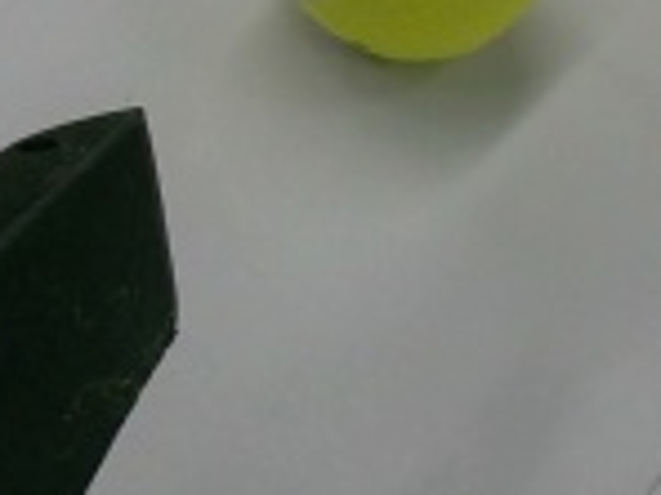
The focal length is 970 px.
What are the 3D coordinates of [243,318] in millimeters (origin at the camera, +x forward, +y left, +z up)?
(198, 16, -14)

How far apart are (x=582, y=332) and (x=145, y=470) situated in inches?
3.45

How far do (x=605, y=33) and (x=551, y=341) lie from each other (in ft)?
0.298

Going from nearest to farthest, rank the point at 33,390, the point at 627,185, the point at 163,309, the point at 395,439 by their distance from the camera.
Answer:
1. the point at 33,390
2. the point at 163,309
3. the point at 395,439
4. the point at 627,185

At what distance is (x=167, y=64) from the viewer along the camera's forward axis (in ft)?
0.764

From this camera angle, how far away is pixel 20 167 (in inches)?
3.53

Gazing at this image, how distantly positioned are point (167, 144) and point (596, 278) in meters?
0.097

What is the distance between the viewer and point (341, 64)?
23.4 cm

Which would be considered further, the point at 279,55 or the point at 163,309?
the point at 279,55

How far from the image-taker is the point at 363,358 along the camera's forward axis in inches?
7.59

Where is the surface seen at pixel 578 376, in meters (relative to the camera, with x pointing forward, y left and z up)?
(0.190, -0.050, -0.026)

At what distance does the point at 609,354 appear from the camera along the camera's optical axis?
19.2cm

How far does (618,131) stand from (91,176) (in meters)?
0.162

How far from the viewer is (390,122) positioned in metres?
0.224

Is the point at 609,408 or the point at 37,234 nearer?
the point at 37,234

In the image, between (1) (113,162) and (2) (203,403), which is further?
(2) (203,403)

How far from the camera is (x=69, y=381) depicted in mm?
85

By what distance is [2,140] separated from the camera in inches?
8.72

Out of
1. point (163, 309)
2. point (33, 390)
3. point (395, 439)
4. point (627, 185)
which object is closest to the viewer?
point (33, 390)

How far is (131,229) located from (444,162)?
0.433 feet

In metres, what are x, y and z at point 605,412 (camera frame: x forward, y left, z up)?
(0.186, -0.054, -0.033)

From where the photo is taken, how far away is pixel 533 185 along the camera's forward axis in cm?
21.5

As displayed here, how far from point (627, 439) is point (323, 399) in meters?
0.059
